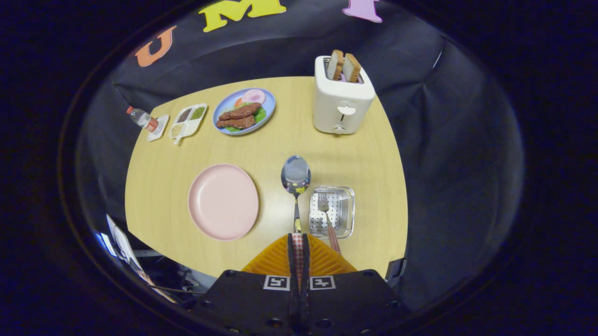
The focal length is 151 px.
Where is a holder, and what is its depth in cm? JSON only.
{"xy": [345, 205], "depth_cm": 31.8}
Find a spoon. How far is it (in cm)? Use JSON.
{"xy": [295, 180], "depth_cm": 17.5}
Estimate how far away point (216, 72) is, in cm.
44.6
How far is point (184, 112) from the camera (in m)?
0.412
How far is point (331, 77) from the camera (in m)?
0.289
